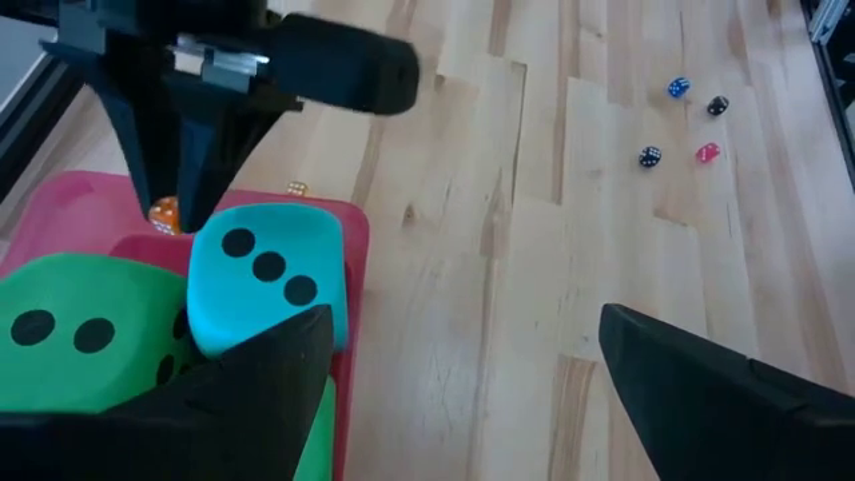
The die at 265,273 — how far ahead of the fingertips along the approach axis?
4.3 inches
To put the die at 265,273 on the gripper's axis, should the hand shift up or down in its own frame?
down
